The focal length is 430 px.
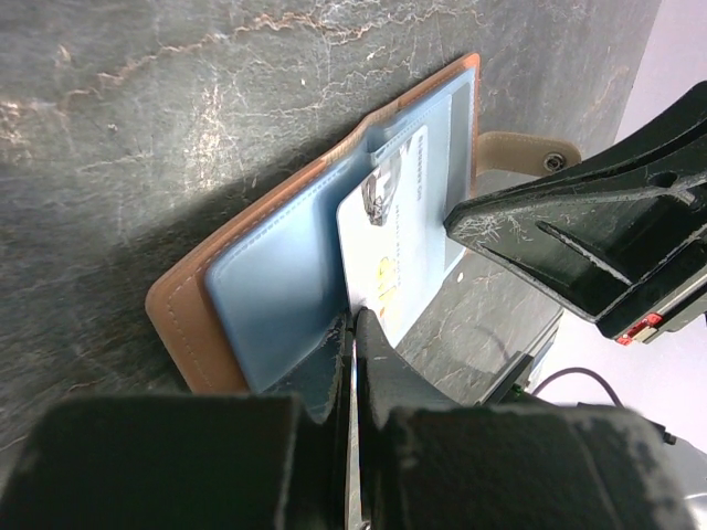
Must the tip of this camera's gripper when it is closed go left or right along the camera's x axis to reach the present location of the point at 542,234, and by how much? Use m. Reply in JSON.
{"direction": "right", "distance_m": 0.078}

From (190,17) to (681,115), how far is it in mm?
189

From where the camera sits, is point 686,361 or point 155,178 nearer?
point 155,178

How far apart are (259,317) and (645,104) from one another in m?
0.67

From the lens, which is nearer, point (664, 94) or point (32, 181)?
point (32, 181)

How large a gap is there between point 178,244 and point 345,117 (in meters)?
0.06

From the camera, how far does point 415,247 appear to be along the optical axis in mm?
171

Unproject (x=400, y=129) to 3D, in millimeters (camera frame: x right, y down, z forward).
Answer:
(13, -44, 138)

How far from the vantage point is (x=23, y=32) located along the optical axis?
6.4 cm

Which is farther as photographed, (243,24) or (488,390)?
(488,390)

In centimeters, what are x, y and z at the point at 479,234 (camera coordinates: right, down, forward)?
(5.0, -1.3, 17.9)

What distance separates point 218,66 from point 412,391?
0.08 meters

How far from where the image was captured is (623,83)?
508 mm

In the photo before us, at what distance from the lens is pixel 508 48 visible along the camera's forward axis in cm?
20.8

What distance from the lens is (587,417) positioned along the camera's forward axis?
32mm

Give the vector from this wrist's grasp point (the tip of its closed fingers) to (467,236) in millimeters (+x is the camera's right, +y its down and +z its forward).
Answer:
(47, -32, 31)

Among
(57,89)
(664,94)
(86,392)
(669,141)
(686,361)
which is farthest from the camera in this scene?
(686,361)

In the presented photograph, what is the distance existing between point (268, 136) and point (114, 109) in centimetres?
3.7

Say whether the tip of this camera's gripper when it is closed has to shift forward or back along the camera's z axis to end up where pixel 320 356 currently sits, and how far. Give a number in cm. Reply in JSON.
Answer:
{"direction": "back", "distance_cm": 4.7}

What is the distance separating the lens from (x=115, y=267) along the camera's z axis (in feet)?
0.28

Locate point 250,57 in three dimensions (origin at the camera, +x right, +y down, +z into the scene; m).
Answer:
(-0.025, -0.047, 0.096)

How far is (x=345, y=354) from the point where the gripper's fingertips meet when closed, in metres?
0.05

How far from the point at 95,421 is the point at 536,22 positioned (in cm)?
26.5

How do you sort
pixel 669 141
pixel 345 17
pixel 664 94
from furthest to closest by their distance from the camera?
pixel 664 94, pixel 669 141, pixel 345 17

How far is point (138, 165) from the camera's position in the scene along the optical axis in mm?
84

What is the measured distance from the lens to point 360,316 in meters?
0.14

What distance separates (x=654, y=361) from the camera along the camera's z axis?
0.67 meters
